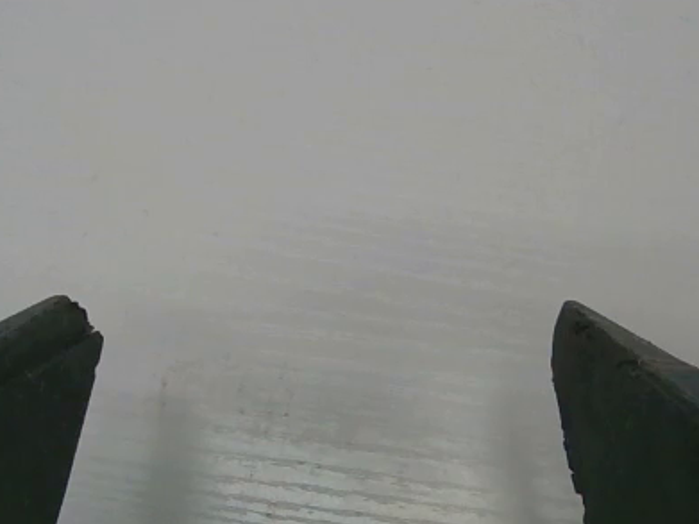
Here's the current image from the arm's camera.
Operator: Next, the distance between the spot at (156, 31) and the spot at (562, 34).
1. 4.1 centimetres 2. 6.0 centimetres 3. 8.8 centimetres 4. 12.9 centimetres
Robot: 4.
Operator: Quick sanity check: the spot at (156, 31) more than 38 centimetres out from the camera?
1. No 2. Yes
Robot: 1.
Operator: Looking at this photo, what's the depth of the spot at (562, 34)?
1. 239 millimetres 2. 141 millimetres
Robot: 1.
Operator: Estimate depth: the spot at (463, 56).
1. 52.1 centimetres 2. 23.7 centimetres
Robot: 2.
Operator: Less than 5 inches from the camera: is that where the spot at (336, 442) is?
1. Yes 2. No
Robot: 2.
